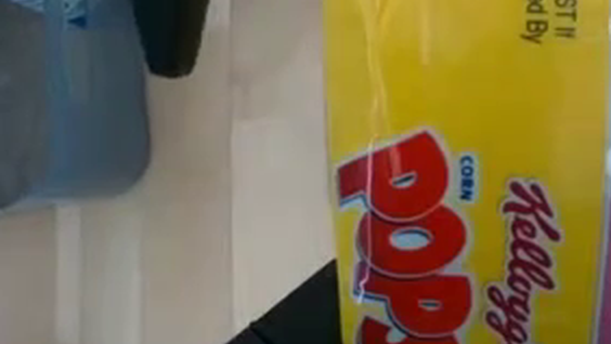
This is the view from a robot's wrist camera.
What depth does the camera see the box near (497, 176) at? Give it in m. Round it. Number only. 0.07
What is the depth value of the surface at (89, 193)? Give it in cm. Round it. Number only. 33
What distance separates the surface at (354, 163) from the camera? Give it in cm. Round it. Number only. 7
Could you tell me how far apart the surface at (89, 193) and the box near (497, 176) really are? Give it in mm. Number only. 282
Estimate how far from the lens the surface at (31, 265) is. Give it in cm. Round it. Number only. 37
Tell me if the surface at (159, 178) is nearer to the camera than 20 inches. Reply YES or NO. YES
